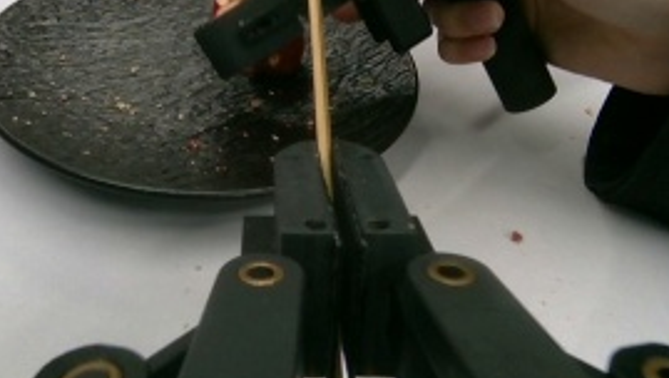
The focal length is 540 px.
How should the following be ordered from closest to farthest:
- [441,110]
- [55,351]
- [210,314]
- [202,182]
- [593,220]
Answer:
[210,314] → [55,351] → [202,182] → [593,220] → [441,110]

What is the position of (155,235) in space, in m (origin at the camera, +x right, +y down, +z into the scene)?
(-0.067, 0.017, 0.196)

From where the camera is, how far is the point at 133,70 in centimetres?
25.1

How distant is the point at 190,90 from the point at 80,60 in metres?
0.057

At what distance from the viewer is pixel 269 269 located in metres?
0.073

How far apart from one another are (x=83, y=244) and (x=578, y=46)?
218 mm

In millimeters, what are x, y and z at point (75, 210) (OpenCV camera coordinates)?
(-99, 8, 196)

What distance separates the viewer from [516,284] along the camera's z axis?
8.38 inches

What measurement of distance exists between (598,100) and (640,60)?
0.096m

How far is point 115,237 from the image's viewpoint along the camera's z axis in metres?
0.192

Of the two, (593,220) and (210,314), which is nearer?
(210,314)

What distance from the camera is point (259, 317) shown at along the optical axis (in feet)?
0.209

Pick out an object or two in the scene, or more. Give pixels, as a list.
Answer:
- thin wooden skewer (314, 18)

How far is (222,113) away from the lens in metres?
0.241

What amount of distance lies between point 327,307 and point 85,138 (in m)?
0.161

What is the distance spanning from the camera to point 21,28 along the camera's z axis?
0.796ft

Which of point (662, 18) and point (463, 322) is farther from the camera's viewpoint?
point (662, 18)

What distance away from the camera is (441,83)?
0.312 metres
